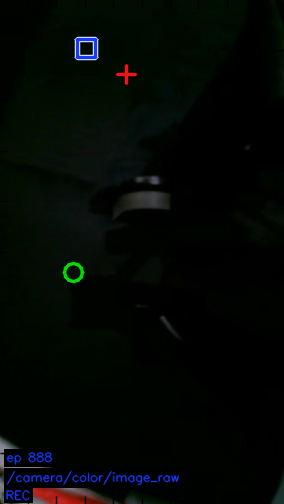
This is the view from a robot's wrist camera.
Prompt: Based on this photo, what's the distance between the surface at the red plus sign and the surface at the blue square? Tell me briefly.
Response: Looks like 4.0cm.

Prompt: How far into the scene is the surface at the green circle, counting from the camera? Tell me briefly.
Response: It's 15.6cm away.

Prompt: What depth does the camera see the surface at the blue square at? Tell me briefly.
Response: Its depth is about 17.7cm.

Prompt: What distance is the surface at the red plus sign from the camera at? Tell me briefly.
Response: Somewhere near 17.7cm.

